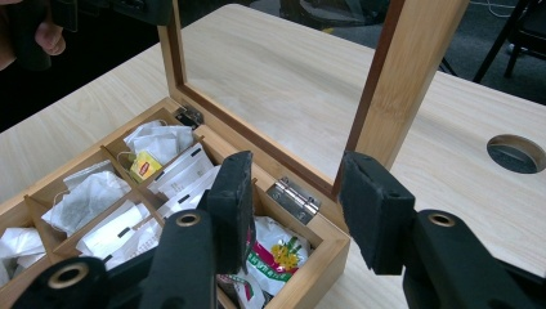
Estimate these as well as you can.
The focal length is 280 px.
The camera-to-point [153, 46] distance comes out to 51 cm.
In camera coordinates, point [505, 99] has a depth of 32 cm.
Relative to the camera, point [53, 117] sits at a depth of 42 cm.
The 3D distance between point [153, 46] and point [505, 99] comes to 54 cm.
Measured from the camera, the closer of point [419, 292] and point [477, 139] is point [419, 292].
